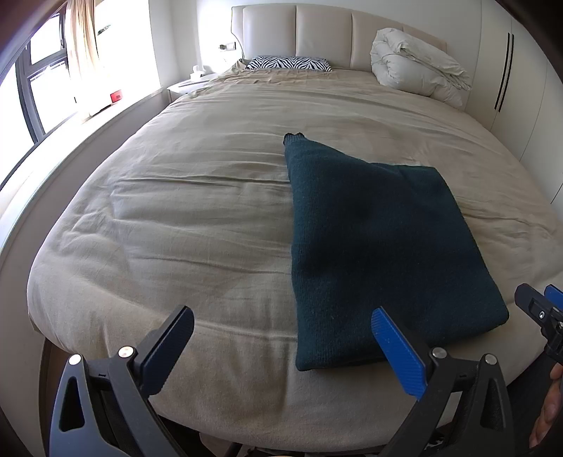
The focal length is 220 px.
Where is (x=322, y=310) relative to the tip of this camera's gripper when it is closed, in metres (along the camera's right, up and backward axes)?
(0.034, -0.022, -0.034)

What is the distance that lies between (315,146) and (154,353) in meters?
0.308

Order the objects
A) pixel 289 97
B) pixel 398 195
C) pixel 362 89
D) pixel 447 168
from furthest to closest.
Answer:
pixel 362 89, pixel 289 97, pixel 447 168, pixel 398 195

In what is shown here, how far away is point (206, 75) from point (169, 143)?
1.655 meters

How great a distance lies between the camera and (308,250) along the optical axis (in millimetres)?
199

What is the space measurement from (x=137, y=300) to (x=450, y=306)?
0.323m

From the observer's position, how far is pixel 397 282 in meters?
0.180

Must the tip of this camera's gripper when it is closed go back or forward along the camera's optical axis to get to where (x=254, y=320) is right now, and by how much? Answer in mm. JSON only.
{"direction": "forward", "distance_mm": 46}

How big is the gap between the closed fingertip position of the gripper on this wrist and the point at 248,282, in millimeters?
74

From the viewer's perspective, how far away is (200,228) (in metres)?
0.243

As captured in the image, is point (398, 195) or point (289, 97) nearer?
point (398, 195)

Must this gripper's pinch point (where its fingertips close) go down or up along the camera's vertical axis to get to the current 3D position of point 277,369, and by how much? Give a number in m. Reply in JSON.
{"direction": "down", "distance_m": 0.068}

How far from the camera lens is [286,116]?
1.508 feet

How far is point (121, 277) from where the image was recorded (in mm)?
200

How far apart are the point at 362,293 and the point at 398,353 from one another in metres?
0.101

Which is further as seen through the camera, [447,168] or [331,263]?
[447,168]

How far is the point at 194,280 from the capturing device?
0.200 m

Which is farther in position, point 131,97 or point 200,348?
point 131,97

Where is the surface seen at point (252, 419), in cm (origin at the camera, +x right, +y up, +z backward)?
(-2.1, -13.8, -12.2)

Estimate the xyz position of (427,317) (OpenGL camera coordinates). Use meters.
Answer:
(0.139, -0.073, -0.159)

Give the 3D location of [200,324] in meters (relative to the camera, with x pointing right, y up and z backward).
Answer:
(-0.071, -0.075, -0.173)

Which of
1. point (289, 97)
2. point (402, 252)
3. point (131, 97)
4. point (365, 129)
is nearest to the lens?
point (402, 252)

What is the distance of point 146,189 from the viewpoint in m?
0.299

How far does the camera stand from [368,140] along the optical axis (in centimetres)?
39.2

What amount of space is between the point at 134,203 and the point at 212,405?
30.0 cm

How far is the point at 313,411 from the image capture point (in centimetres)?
12.7

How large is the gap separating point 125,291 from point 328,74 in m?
1.448
